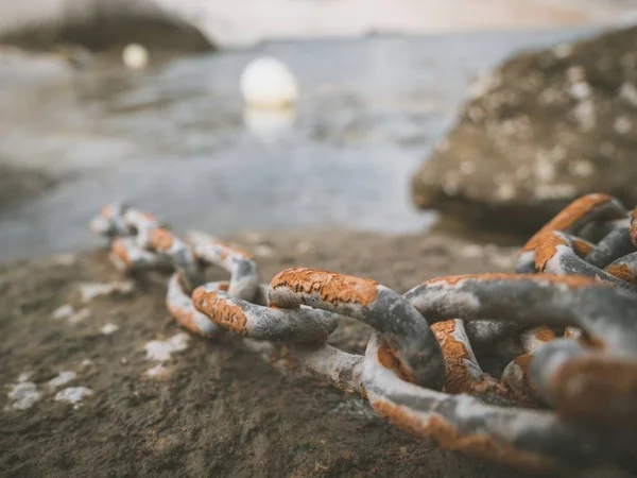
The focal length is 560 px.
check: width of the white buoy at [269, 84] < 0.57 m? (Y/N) Y
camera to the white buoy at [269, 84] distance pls ~3.45 m
